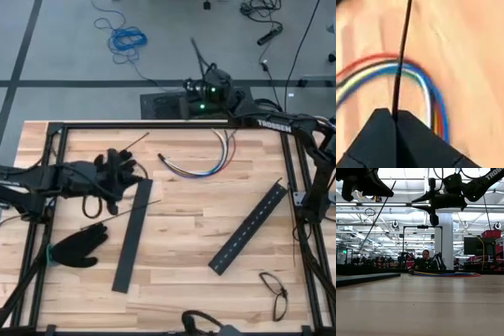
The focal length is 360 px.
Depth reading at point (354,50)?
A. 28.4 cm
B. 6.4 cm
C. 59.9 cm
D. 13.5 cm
C. 59.9 cm
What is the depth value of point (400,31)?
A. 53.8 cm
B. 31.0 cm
A. 53.8 cm
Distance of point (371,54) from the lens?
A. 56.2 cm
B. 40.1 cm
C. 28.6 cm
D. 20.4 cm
A. 56.2 cm
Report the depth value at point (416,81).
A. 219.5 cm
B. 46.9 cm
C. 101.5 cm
B. 46.9 cm
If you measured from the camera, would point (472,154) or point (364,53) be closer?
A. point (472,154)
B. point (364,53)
A. point (472,154)
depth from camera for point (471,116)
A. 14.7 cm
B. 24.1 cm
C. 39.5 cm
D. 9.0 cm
C. 39.5 cm
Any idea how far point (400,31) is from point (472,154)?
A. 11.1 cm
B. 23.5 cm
B. 23.5 cm
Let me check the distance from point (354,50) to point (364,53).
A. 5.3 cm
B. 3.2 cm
B. 3.2 cm
